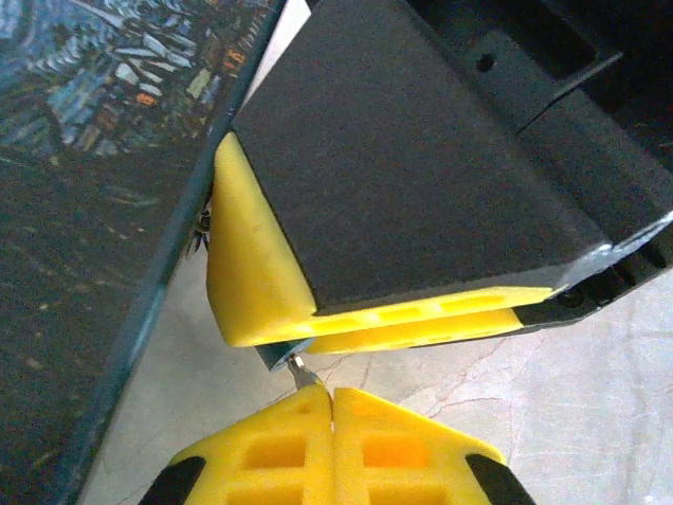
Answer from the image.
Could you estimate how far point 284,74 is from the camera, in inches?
2.6 in
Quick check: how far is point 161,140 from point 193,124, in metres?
0.007 m
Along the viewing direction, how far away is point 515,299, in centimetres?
5.9 cm
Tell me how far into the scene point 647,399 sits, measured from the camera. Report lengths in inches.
8.2 in
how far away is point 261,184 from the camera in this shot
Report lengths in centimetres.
6.4 cm
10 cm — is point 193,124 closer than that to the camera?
Yes
